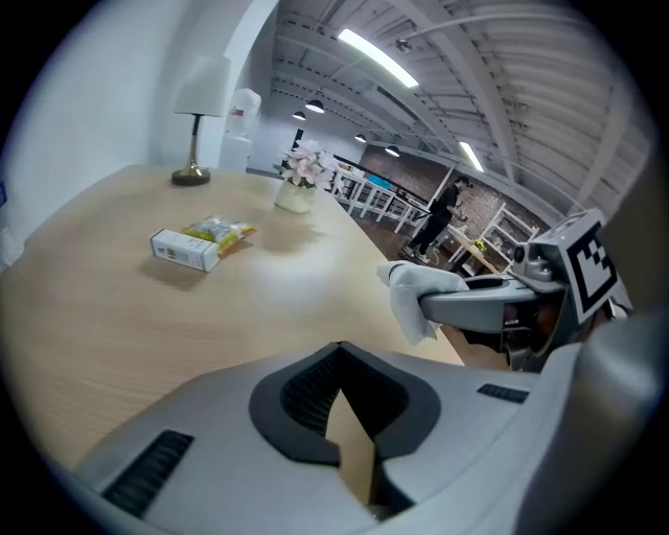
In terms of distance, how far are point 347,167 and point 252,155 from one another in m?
3.447

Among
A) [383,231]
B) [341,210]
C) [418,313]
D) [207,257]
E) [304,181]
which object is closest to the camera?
[418,313]

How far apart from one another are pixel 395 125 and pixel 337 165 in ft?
18.185

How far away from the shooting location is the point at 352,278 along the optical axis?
310 mm

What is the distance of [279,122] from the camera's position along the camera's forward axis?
4129mm

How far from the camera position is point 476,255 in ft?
5.740

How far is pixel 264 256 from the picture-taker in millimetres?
259

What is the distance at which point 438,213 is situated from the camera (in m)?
2.171

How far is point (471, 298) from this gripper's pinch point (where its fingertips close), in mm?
99

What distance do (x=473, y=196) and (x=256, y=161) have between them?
6.501 meters

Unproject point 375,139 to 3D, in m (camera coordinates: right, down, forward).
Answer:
(1.673, -5.333, 5.608)

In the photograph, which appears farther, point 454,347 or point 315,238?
point 454,347

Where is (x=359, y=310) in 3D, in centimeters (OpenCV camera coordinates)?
(3.7, 7.8, 25.0)

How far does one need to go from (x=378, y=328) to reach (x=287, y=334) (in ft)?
0.462

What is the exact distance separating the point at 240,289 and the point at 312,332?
0.112 meters

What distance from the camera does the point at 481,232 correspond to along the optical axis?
10.909 feet

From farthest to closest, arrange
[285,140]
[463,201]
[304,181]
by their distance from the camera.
[285,140] → [463,201] → [304,181]

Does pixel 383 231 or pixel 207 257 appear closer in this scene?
pixel 207 257

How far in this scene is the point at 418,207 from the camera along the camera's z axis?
10.024 ft

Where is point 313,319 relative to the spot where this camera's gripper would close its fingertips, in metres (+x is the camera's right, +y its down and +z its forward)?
(-0.040, 0.023, 0.096)

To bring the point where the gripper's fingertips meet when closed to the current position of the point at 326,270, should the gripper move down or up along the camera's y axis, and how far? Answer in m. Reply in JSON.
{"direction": "up", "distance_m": 0.041}

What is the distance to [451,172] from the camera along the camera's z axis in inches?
152.31

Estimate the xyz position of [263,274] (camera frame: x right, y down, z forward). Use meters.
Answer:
(-0.112, 0.017, 0.229)

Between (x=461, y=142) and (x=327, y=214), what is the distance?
367.5 centimetres

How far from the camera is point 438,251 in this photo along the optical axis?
374.7cm

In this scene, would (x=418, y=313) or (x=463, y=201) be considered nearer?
(x=418, y=313)

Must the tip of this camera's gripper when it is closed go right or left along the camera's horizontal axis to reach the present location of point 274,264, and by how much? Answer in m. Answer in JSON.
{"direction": "left", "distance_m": 0.113}
